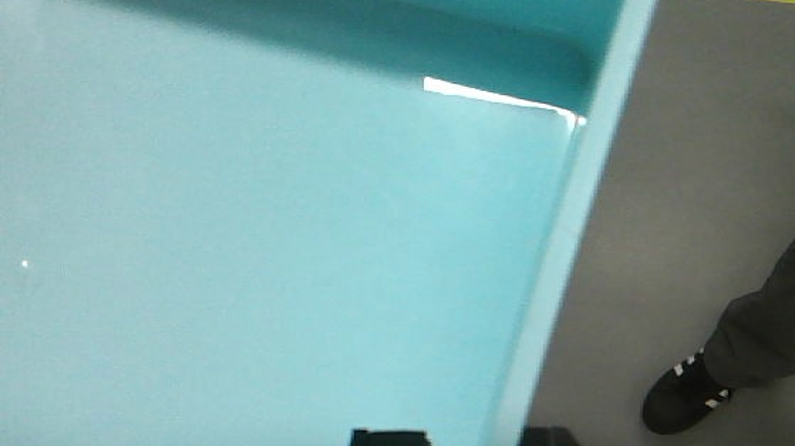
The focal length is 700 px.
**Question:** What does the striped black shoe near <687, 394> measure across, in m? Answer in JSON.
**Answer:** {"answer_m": 0.139}

